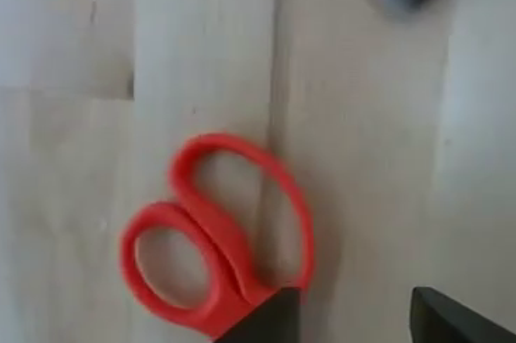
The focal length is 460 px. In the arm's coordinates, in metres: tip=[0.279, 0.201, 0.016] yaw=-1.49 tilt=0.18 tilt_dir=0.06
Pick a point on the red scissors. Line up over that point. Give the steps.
Red scissors: at (220, 235)
Spot straight below the gripper: (350, 272)
Error right in the image ~ -0.038 m
Error up in the image ~ 0.013 m
Image right, in the arm's axes = (cos(yaw), sin(yaw)) = (cos(-1.49), sin(-1.49)) = (0.081, -0.997)
Image up, in the arm's axes = (-sin(yaw), cos(yaw)) = (0.997, 0.081)
Move = error right * image right + error up * image up = -0.038 * (0.081, -0.997) + 0.013 * (0.997, 0.081) = (0.010, 0.039) m
New position = tip + move = (0.279, 0.201) + (0.010, 0.039) = (0.289, 0.240) m
Distance to move = sqrt(0.010**2 + 0.039**2) = 0.040 m
Lined up to begin with (within 0.02 m)? 0.040 >= 0.02, so no
